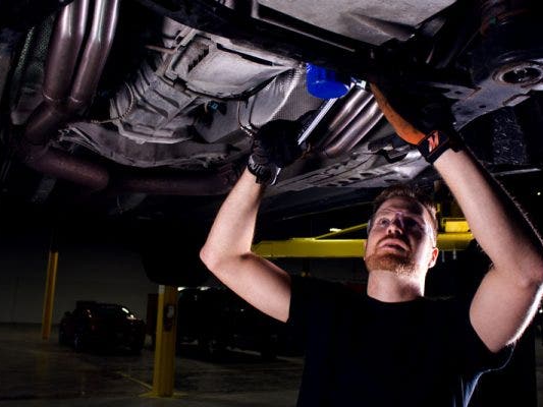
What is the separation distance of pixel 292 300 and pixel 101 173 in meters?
3.07

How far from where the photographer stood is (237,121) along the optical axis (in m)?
3.42

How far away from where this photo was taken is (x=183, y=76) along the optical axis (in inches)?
106

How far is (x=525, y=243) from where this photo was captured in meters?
1.32

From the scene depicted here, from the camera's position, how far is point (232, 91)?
2.88 m

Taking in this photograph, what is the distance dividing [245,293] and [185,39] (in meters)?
1.22

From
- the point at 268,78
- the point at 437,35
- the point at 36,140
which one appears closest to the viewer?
the point at 437,35

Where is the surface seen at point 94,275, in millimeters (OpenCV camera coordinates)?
(-6366, 2579, 17882)

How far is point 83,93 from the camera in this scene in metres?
2.70

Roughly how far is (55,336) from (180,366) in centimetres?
656

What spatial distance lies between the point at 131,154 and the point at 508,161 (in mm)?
2744

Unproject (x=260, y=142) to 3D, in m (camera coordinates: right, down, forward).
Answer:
(-0.05, -0.25, 2.06)

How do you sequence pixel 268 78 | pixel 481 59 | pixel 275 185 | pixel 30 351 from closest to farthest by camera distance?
1. pixel 481 59
2. pixel 268 78
3. pixel 275 185
4. pixel 30 351

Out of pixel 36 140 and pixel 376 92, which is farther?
pixel 36 140

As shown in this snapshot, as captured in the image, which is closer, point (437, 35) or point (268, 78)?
point (437, 35)

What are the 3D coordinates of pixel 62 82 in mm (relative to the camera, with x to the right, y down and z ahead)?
(-1088, -628, 2591)

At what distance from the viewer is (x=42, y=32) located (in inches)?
104

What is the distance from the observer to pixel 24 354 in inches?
360

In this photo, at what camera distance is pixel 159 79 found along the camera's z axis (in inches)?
111

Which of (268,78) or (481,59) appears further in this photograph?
(268,78)

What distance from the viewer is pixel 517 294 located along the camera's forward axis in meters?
1.37

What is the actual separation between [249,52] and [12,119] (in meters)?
2.02

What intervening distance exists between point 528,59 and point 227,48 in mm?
1275
